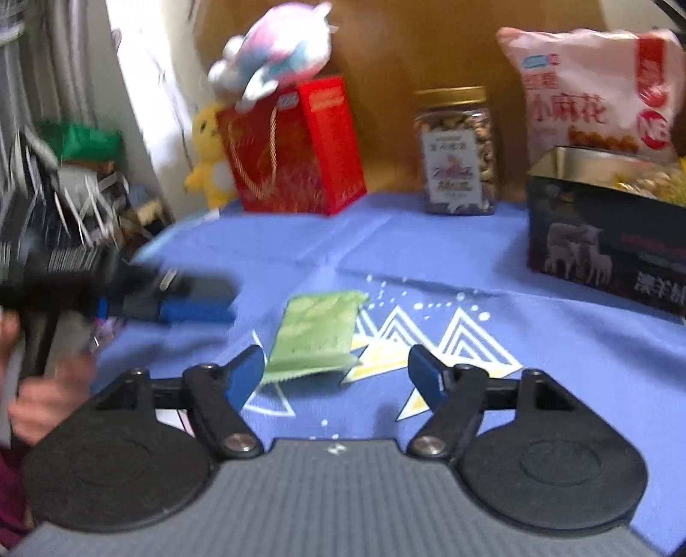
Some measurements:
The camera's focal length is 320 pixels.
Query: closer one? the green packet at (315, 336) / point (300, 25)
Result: The green packet at (315, 336).
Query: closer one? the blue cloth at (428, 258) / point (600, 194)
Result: Point (600, 194).
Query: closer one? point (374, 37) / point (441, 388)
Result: Point (441, 388).
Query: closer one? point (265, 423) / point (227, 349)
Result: Point (265, 423).
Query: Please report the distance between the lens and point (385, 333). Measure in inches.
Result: Around 8.4 inches.
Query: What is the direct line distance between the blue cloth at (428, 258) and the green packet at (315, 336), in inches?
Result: Around 5.4 inches.
